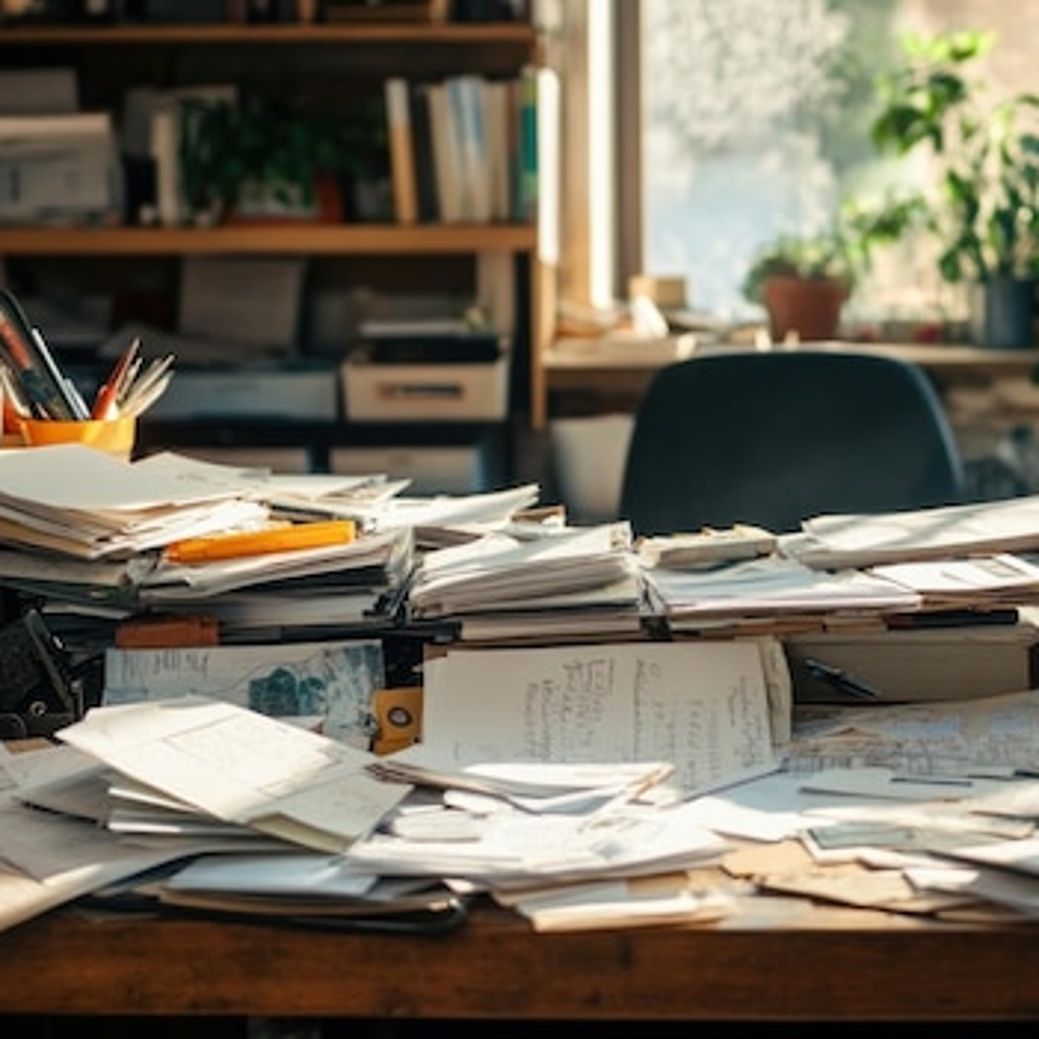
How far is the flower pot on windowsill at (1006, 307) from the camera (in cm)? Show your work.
Endpoints: (1006, 275), (1006, 349)
Physical size ≈ 15.6 cm
Size in pixels = 349 − 275 = 74 px
Focal length ≈ 2260 px
Distance from the camera = focal length × physical size / size in pixels = 2260 × 15.6 / 74 = 476.4 cm
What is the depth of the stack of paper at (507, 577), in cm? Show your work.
Endpoints: (411, 580), (637, 561)
Physical size ≈ 20.5 cm
Size in pixels = √((637 − 411)² + (580 − 561)²) = 227 px
Distance from the camera = focal length × physical size / size in pixels = 2260 × 20.5 / 227 = 204.1 cm
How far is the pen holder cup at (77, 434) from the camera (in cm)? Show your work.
Endpoints: (19, 437), (136, 437)
Physical size ≈ 12.2 cm
Size in pixels = 136 − 19 = 117 px
Distance from the camera = focal length × physical size / size in pixels = 2260 × 12.2 / 117 = 235.7 cm
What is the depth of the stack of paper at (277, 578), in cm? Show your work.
Endpoints: (140, 607), (414, 566)
Physical size ≈ 25.5 cm
Size in pixels = √((414 − 140)² + (607 − 566)²) = 277 px
Distance from the camera = focal length × physical size / size in pixels = 2260 × 25.5 / 277 = 208.1 cm
